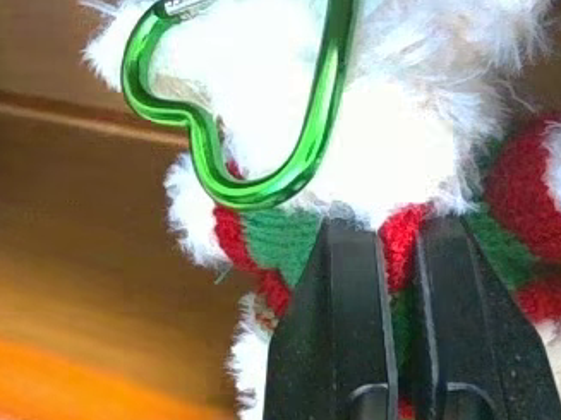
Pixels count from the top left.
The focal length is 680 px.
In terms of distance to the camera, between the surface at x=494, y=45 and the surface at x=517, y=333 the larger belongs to the surface at x=494, y=45.
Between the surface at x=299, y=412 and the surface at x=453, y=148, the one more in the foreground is the surface at x=299, y=412.
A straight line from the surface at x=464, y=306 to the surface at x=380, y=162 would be 0.025 m long.
